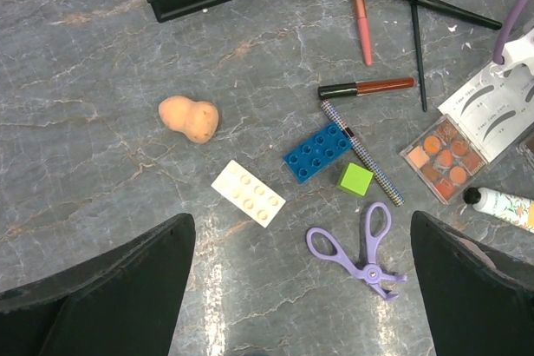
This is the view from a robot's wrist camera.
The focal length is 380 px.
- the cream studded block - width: 0.033 m
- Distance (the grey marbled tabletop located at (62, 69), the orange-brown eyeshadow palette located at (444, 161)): 0.387 m
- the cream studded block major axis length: 0.064 m
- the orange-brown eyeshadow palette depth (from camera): 0.382 m
